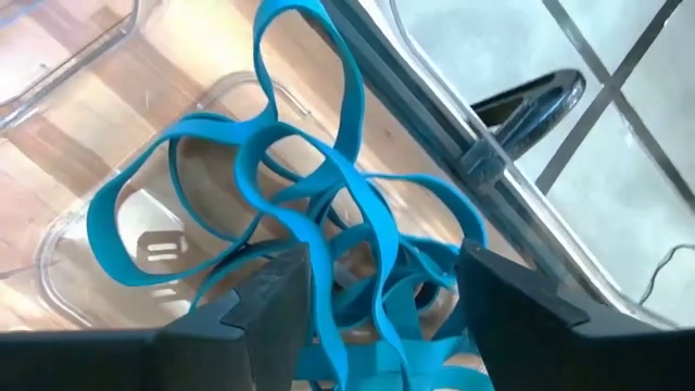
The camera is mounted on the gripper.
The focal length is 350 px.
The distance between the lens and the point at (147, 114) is 6.4 inches.
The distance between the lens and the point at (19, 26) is 5.8 inches.
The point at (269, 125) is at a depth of 5.9 inches.
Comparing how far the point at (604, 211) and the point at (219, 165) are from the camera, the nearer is the point at (219, 165).
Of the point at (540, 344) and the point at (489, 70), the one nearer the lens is the point at (540, 344).
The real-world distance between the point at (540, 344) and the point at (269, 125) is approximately 4.9 inches.
